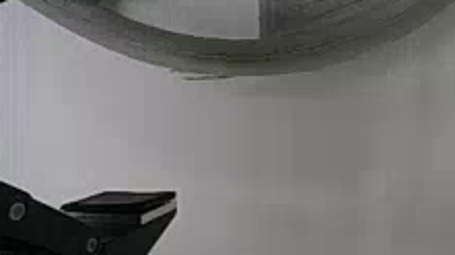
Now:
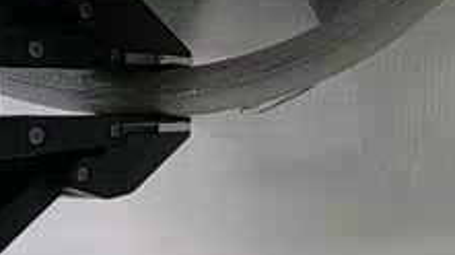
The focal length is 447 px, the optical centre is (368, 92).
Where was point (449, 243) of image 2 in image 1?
[327, 205]
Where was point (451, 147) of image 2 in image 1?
[351, 127]
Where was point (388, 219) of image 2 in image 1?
[282, 172]
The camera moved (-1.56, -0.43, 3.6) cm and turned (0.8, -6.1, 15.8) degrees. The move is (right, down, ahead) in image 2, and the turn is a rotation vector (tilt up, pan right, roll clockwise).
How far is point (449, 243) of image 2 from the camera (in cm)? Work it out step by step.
Same point in image 1: (327, 205)
Lens distortion: small
Corrected for the turn = (327, 205) rotated by (-0.8, 6.1, -15.8) degrees = (407, 212)
Disparity in x = 407 - 449 = -42 px
Pixels from centre = 407 - 368 = 39 px
Depth = (focal length * move right - pixels from centre * move ahead) / disparity = (447 * (-1.56) - 39 * 3.6) / (-42) = (-697.32 - 140.4) / (-42) = -837.72 / (-42) = 19.9 cm
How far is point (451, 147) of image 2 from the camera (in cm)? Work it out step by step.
Same point in image 1: (351, 127)
Lens distortion: small
Corrected for the turn = (351, 127) rotated by (-0.8, 6.1, -15.8) degrees = (409, 130)
Disparity in x = 409 - 451 = -42 px
Pixels from centre = 409 - 368 = 41 px
Depth = (focal length * move right - pixels from centre * move ahead) / disparity = (447 * (-1.56) - 41 * 3.6) / (-42) = (-697.32 - 147.6) / (-42) = -844.92 / (-42) = 20.1 cm
